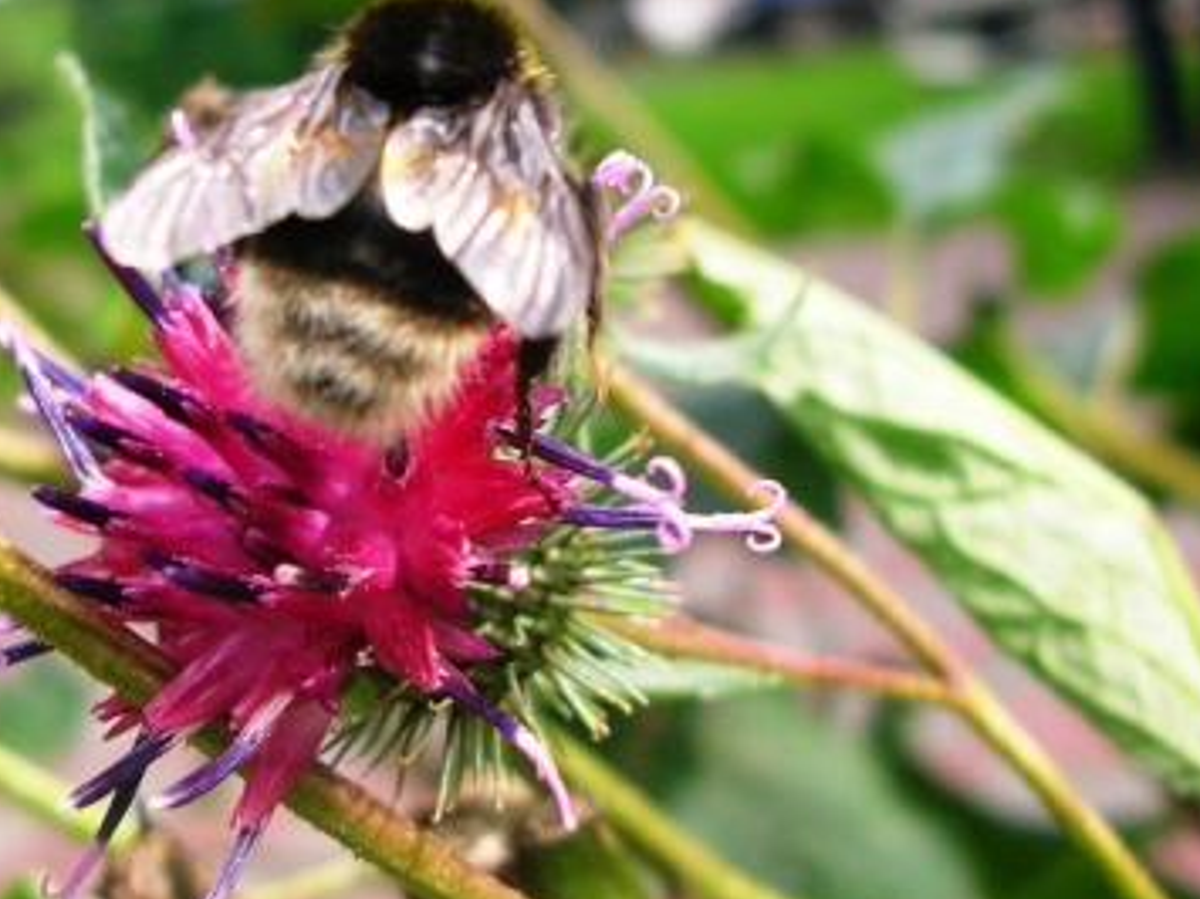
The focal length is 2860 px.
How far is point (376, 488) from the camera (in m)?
0.095
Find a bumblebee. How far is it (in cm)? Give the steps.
Pixel: (383, 214)
Endpoints: (130, 265), (556, 150)
Size in pixels = sqrt((556 - 130)^2 + (265 - 150)^2) = 441 px
Actual size: about 1.5 cm
Depth = focal length * actual size / size in pixels = 2860 * 1.5 / 441 = 9.7 cm
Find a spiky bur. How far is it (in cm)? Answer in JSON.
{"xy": [336, 566], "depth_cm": 9.3}
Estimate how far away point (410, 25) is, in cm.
10.2
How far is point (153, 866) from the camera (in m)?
0.099
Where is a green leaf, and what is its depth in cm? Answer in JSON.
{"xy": [1009, 532], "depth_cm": 11.7}
